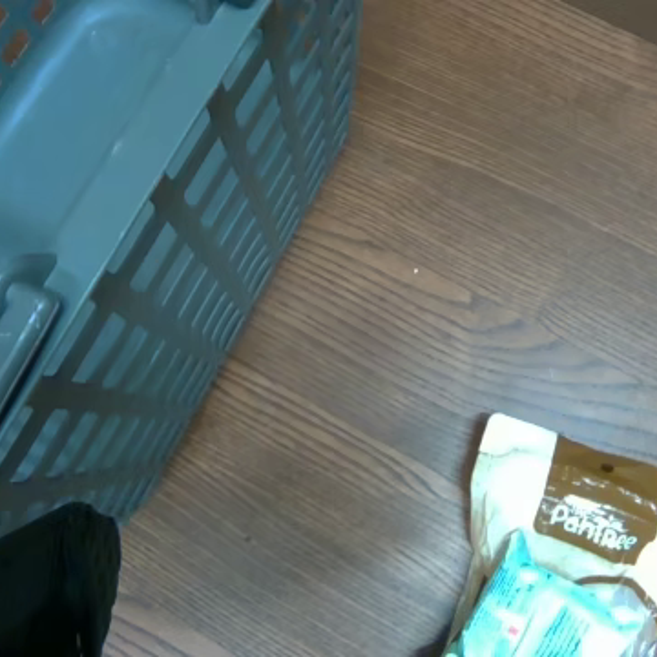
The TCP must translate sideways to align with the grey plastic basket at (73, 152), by 23.3 centimeters left.
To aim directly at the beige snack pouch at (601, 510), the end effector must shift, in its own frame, down.
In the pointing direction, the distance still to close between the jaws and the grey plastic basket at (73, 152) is 36.9 centimeters.
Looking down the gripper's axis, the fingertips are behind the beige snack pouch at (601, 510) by 20.1 centimeters.
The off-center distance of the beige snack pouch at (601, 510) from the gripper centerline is 12.4 centimeters right.
